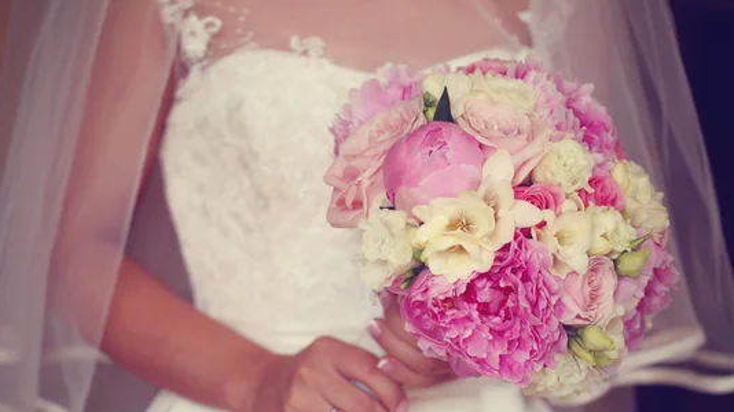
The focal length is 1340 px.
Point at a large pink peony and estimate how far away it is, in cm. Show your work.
Location: (492, 316)
Edge pixels: (407, 328), (562, 305)
Apparent size = sqrt((562 - 407)**2 + (328 - 305)**2) = 157 px
Real size ~ 9.6 cm
Distance = focal length * real size / apparent size = 1340 * 9.6 / 157 = 81.9 cm
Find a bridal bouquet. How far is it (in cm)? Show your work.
Location: (502, 221)
Edge pixels: (364, 84), (634, 348)
Apparent size = sqrt((634 - 364)**2 + (348 - 84)**2) = 378 px
Real size ~ 23.4 cm
Distance = focal length * real size / apparent size = 1340 * 23.4 / 378 = 83.0 cm
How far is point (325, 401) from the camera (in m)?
0.95
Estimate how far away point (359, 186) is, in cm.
86.3
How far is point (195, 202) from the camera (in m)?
1.07
